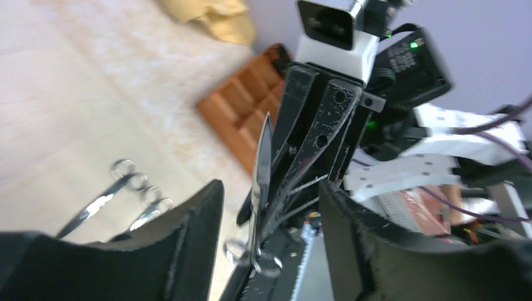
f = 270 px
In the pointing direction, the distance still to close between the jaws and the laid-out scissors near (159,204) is 12cm.
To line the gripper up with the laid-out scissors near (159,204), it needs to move 17cm left.
